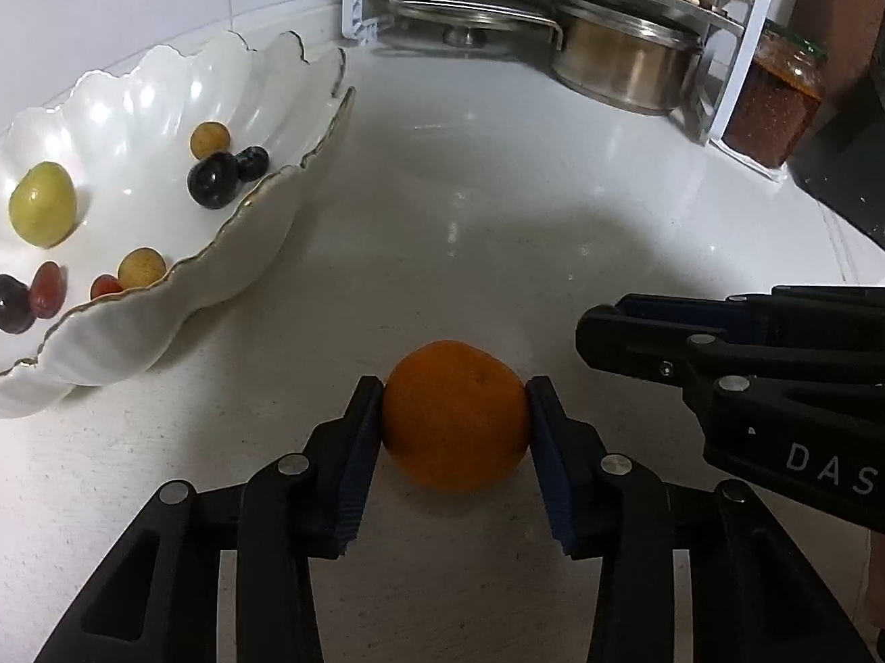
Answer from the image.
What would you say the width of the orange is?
3.9cm

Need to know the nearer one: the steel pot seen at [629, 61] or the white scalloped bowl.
the white scalloped bowl

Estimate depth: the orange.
9.9cm

